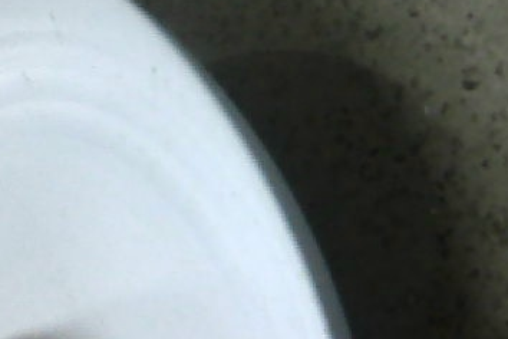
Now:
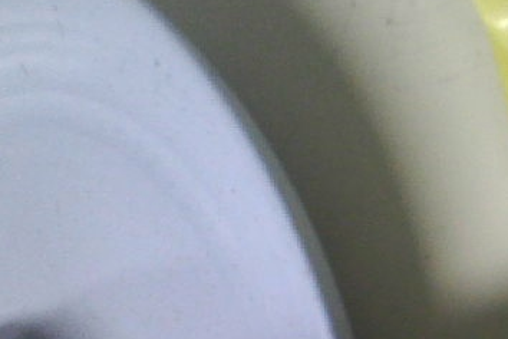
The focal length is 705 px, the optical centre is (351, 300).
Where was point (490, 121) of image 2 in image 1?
out of view
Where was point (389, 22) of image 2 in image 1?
out of view
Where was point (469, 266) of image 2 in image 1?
out of view
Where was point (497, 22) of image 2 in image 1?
out of view
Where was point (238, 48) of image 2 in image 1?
out of view
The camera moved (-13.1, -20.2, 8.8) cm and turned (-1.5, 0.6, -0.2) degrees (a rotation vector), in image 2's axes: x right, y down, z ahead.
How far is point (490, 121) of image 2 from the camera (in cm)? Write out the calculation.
In image 1: out of view, so can't triangulate
Depth by eye: about 12.6 cm
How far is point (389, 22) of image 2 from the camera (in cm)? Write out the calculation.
In image 1: out of view, so can't triangulate
Depth by eye: about 13.7 cm
